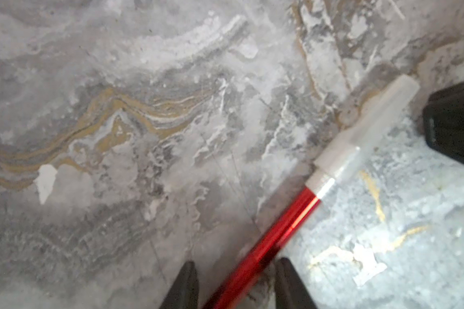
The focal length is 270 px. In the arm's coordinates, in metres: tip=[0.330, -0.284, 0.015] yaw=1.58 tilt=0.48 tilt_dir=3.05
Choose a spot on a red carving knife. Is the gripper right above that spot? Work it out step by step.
Red carving knife: pixel (277, 230)
Where the gripper would land: (238, 270)
Gap right in the picture ≈ 0.014 m
Gap up in the picture ≈ 0.013 m
Picture right, in the arm's axes = (cos(yaw), sin(yaw)) = (cos(1.58), sin(1.58)) = (-0.009, 1.000)
Picture up, in the arm's axes = (-sin(yaw), cos(yaw)) = (-1.000, -0.009)
Move = gap right × picture right + gap up × picture up = 0.014 × (-0.009, 1.000) + 0.013 × (-1.000, -0.009) = (-0.013, 0.014) m
New position = tip + move = (0.330, -0.284) + (-0.013, 0.014) = (0.317, -0.270) m
Distance to move = √((-0.013)² + 0.014²) = 0.019 m
Lined up (within 0.02 m)? 0.019 < 0.02, so yes
